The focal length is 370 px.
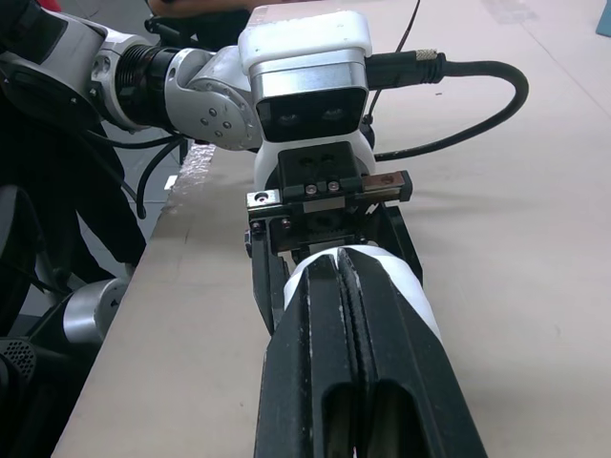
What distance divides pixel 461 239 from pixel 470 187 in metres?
0.06

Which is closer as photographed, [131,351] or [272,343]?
[272,343]

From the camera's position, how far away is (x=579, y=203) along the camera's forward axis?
263 millimetres

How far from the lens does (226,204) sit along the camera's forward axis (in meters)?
0.30

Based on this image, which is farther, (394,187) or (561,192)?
(561,192)

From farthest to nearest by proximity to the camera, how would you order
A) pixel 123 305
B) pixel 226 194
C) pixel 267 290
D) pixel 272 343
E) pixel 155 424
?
1. pixel 226 194
2. pixel 123 305
3. pixel 155 424
4. pixel 267 290
5. pixel 272 343

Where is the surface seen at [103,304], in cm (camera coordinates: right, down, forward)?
(-19.5, 7.3, 36.4)

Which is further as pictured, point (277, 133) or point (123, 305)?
point (123, 305)

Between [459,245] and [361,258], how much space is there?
18.4 cm

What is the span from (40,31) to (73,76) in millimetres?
30

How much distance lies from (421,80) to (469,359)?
0.14 meters

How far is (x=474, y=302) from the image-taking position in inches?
8.42

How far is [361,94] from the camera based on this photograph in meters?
0.13

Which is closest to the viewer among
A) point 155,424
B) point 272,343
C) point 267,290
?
point 272,343

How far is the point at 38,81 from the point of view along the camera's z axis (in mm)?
238

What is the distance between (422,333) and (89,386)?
0.20 meters

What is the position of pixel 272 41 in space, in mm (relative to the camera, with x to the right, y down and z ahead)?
(-11, -64, 129)

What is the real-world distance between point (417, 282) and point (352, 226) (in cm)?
8.3

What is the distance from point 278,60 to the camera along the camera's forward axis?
130 mm

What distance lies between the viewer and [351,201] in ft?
0.54

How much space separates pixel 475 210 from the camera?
265mm

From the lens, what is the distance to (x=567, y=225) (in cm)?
24.9

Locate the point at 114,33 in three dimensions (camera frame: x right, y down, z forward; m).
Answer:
(-0.137, -0.140, 0.270)
